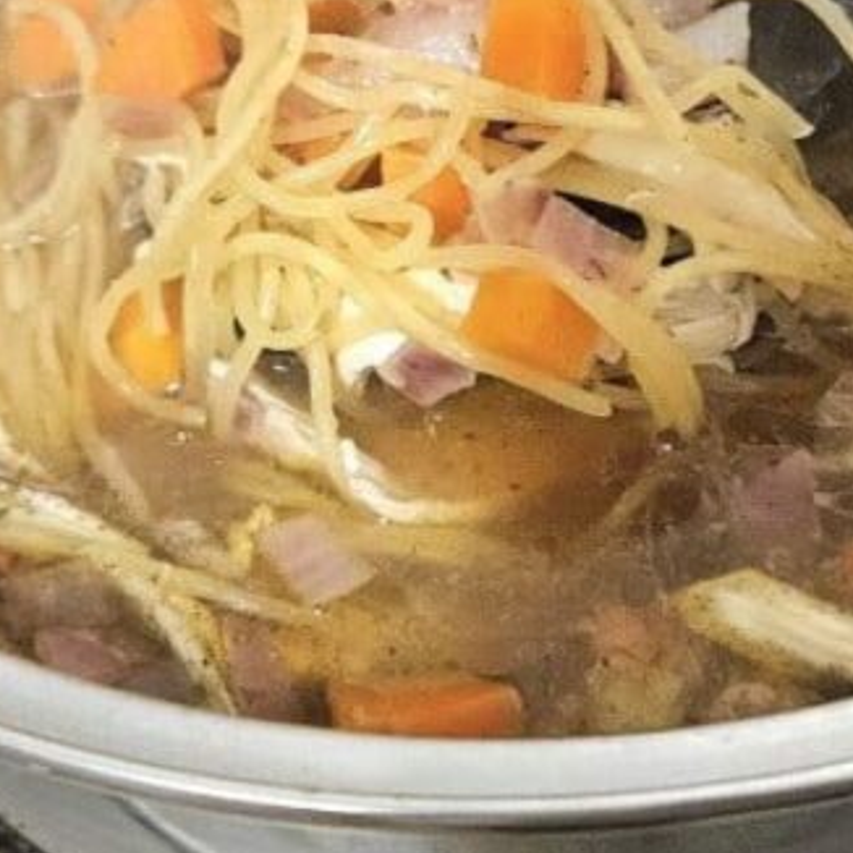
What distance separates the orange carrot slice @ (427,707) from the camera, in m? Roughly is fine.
0.36

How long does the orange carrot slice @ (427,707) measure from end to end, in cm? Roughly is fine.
2

